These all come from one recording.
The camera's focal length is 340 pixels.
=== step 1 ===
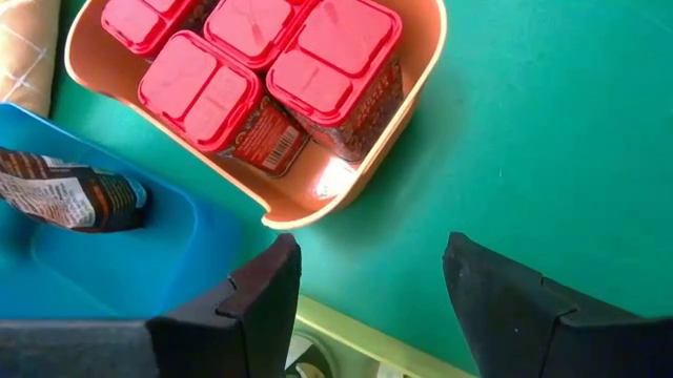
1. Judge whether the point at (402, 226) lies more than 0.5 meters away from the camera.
Nope
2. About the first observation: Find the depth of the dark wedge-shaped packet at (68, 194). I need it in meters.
0.219
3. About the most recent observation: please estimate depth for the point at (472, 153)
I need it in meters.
0.228
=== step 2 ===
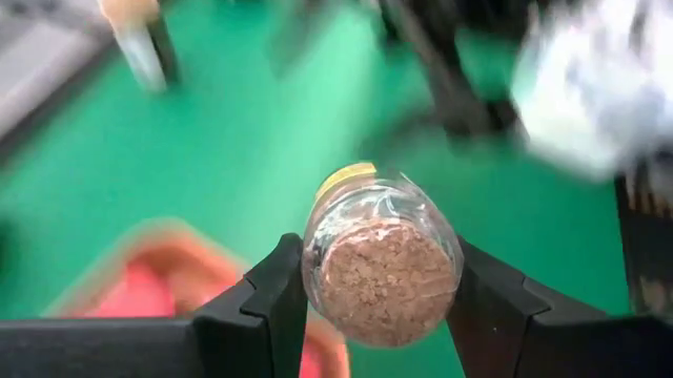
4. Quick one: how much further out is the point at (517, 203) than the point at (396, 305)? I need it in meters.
0.365
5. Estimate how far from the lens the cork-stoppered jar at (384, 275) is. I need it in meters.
0.084
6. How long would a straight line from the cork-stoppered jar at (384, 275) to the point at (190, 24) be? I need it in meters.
0.602
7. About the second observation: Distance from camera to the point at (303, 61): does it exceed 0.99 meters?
Nope
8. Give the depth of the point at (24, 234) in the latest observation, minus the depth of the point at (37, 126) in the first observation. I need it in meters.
0.121
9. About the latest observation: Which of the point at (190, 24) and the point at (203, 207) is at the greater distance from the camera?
point at (190, 24)
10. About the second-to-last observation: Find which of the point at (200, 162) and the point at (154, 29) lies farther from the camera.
point at (200, 162)
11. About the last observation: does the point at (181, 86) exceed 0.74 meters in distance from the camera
Nope
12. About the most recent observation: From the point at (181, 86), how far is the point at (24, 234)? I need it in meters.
0.254
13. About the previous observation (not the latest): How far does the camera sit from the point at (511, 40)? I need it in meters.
0.234
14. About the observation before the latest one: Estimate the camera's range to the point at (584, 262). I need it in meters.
0.205
